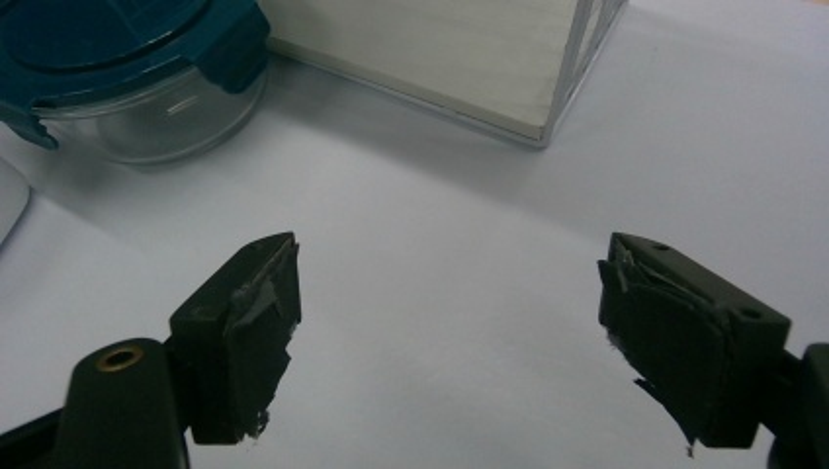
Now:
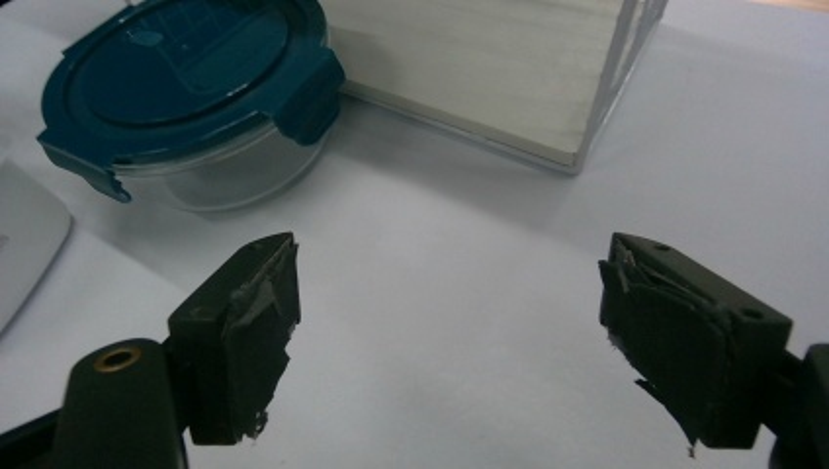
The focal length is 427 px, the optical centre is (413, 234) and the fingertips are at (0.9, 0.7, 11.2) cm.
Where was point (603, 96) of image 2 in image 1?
[568, 72]
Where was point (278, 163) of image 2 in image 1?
[209, 117]
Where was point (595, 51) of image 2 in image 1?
[564, 29]
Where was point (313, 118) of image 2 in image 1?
[238, 66]
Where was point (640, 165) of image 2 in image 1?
[607, 141]
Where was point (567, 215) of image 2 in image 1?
[536, 190]
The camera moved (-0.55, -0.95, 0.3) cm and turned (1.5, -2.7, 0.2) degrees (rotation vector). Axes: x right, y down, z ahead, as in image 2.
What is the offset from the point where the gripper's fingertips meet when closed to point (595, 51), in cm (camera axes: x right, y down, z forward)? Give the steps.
Same point in image 1: (564, 29)
Lens distortion: small, but the parallax is too slight for a reliable depth
Depth ≈ 26.4 cm
Right of the camera = (x − centre x) × depth ÷ focal length = (595 − 413) × 26.4 ÷ 427 = 11.3 cm
Down from the camera = (y − centre y) × depth ÷ focal length = (51 − 234) × 26.4 ÷ 427 = -11.3 cm
Offset = (right, down, depth) − fingertips = (11.3, -11.3, 26.4) − (0.9, 0.7, 11.2) = (10.4, -12.0, 15.2) cm
Is that point where the fingertips would close? no
